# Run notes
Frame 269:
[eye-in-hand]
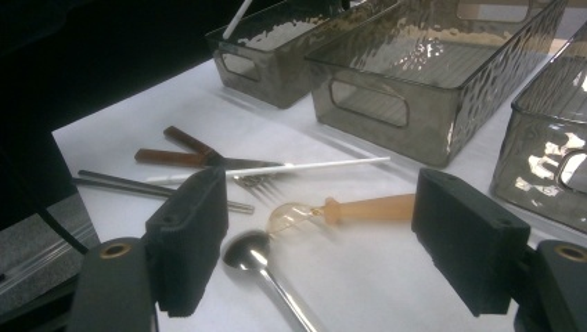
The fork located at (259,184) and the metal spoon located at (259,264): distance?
Around 91 mm

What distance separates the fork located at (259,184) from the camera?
Around 285 mm

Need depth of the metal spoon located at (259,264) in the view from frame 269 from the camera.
Around 211 mm

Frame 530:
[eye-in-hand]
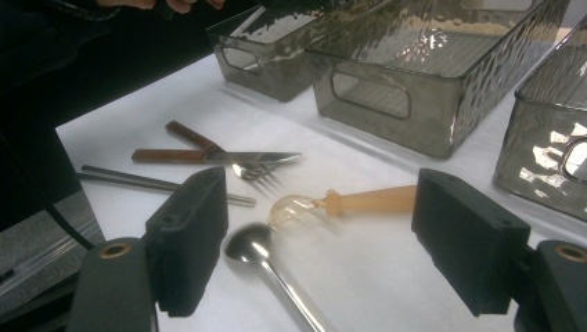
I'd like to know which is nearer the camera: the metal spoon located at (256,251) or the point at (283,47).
The metal spoon located at (256,251)

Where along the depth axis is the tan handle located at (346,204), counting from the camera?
Around 225 mm

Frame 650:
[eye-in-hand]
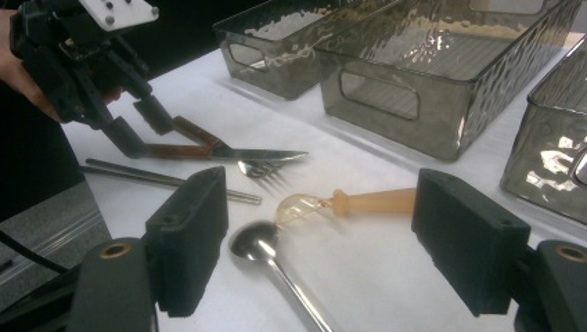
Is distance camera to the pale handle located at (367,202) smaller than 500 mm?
Yes

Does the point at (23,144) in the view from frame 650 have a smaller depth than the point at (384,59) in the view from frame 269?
No

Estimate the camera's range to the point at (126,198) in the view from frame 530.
Around 305 mm

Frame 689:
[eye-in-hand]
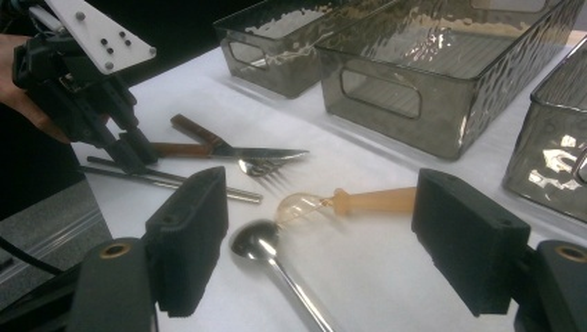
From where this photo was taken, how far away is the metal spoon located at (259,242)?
Around 216 mm

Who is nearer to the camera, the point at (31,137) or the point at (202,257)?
The point at (202,257)

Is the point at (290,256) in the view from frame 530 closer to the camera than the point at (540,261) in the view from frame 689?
No

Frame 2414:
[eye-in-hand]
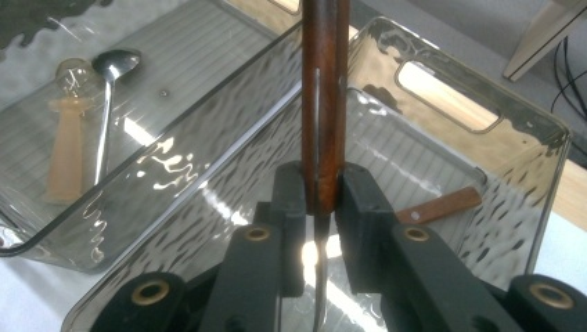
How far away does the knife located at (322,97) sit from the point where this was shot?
Around 87 mm

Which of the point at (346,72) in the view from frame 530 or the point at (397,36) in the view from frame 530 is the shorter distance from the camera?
The point at (346,72) in the view from frame 530

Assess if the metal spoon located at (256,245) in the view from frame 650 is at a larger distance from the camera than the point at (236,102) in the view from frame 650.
No

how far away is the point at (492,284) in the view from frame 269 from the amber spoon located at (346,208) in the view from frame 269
Around 157 mm

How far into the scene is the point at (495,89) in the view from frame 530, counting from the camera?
Around 264 mm

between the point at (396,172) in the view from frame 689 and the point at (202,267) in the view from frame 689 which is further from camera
The point at (396,172) in the view from frame 689

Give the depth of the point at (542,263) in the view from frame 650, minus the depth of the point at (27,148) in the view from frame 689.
-1120 mm

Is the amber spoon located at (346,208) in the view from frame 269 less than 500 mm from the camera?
Yes

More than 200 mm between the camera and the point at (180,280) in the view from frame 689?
No

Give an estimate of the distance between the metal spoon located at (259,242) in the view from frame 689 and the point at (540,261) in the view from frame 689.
Around 175 mm

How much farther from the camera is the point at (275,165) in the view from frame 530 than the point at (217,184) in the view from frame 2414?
138 mm

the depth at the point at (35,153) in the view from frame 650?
Around 1207 mm

